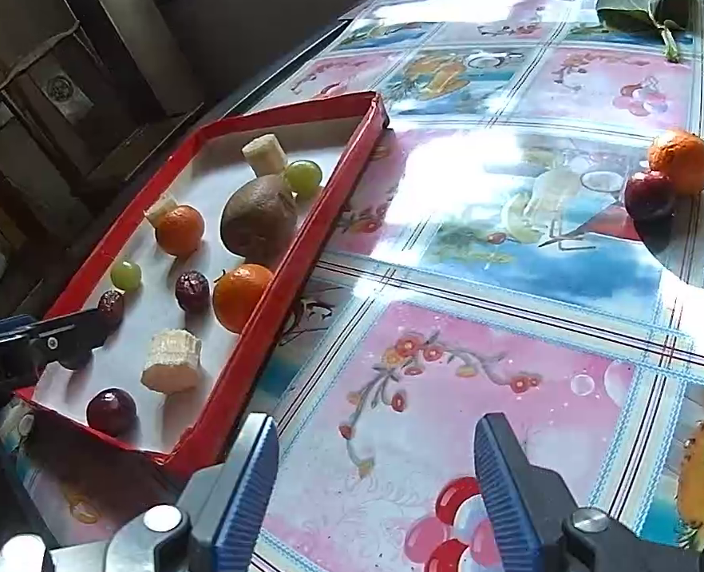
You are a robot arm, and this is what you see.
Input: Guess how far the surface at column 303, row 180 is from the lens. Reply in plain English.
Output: The range from the camera to the surface at column 303, row 180 is 32.6 cm.
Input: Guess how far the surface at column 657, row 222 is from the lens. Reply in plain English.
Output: The range from the camera to the surface at column 657, row 222 is 21.3 cm.
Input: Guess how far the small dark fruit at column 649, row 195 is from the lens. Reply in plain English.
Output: The range from the camera to the small dark fruit at column 649, row 195 is 20.1 cm.
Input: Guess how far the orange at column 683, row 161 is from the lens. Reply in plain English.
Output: The range from the camera to the orange at column 683, row 161 is 19.6 cm.
